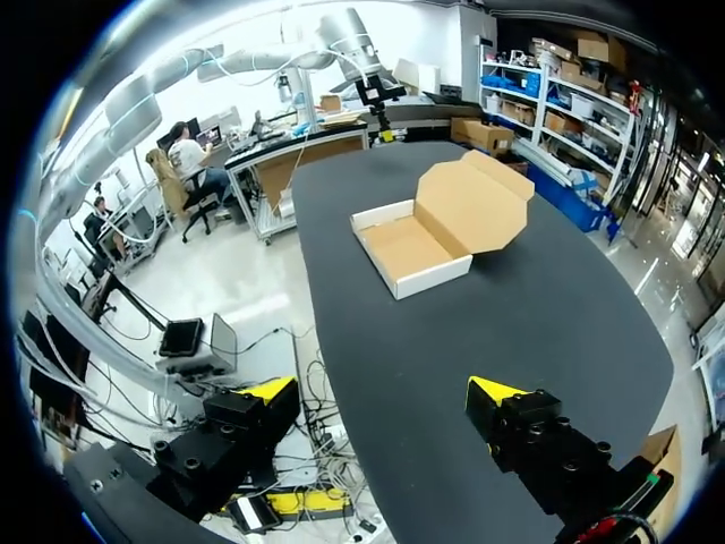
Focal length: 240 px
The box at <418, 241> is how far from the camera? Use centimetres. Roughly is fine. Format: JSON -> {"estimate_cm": 45}
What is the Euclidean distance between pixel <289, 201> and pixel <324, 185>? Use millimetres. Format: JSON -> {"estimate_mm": 1164}
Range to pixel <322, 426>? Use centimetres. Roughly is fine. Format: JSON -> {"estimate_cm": 83}
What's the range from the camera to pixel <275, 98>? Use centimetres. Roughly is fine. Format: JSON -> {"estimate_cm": 201}
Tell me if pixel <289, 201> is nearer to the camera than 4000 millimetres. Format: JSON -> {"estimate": true}
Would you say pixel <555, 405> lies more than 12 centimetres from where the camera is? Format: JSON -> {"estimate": false}
